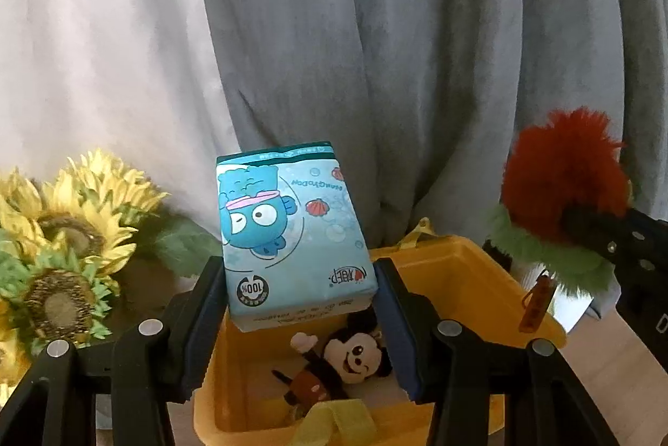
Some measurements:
> If a horizontal line sweeps up the photo from its bottom edge, which would it touch first, the Mickey Mouse plush or the blue tissue pack? Format: JSON
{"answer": "the Mickey Mouse plush"}
> Which side of the photo is the yellow basket at [466, 267] not on, left or right? Format: JSON
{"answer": "left"}
> If a lamp at the camera lit two equally pale objects, which would get more light, the blue tissue pack or the Mickey Mouse plush? Format: JSON
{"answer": "the blue tissue pack"}
